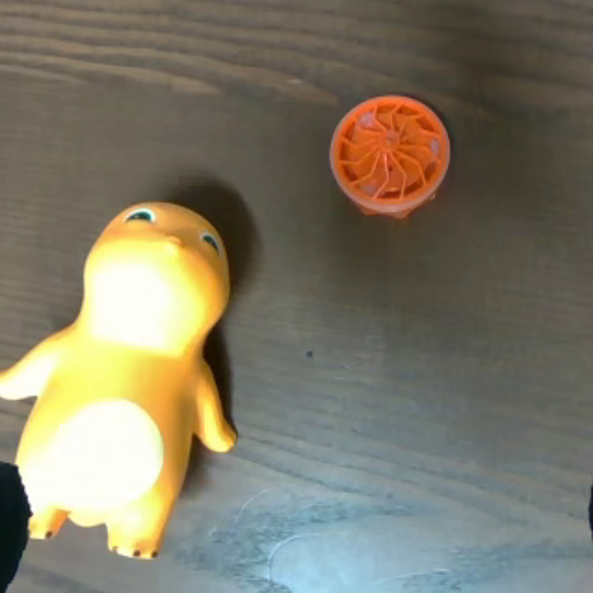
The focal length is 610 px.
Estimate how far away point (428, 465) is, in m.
0.264
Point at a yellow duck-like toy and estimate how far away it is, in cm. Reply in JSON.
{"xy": [118, 378], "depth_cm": 22.9}
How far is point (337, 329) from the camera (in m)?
0.279
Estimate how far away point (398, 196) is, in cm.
26.1
